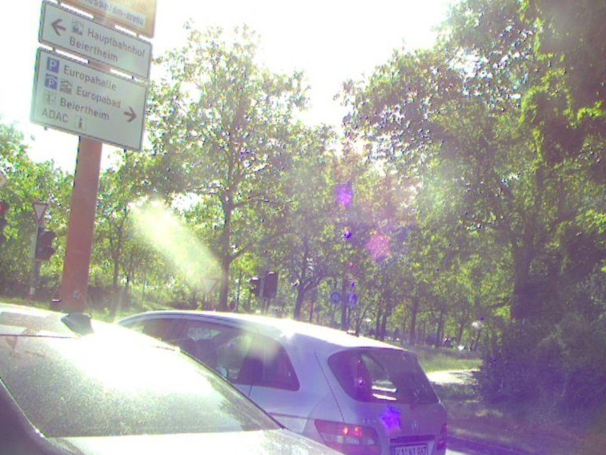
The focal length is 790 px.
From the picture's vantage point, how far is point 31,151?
135 ft

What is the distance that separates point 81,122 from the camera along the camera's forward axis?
13610 mm

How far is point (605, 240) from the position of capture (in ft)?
46.4

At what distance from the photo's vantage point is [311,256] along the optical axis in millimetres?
49963

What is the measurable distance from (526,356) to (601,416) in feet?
9.94

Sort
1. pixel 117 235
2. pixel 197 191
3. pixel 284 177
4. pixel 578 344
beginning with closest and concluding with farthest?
pixel 578 344
pixel 197 191
pixel 284 177
pixel 117 235

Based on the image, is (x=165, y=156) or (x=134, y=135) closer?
(x=134, y=135)

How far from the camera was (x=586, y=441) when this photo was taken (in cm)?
1340

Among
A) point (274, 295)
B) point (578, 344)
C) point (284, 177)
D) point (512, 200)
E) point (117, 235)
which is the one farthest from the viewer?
point (117, 235)

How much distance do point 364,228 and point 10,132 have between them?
806 inches

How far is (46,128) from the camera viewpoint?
521 inches

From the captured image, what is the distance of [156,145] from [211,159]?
2453 millimetres

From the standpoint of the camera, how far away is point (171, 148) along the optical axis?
117 ft

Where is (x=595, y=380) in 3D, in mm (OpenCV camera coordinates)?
(5651, 2821, 14700)

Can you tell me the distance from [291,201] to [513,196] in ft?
35.5

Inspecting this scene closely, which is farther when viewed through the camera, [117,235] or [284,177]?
[117,235]

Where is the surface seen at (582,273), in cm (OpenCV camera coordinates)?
(565, 89, 1564)

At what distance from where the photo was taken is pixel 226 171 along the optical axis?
39072mm

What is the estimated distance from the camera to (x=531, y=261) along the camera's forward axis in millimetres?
33007

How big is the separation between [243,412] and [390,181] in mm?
27255

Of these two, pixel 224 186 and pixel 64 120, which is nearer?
pixel 64 120

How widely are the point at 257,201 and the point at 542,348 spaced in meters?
21.3

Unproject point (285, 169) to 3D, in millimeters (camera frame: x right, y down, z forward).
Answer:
(-699, -2276, 34269)
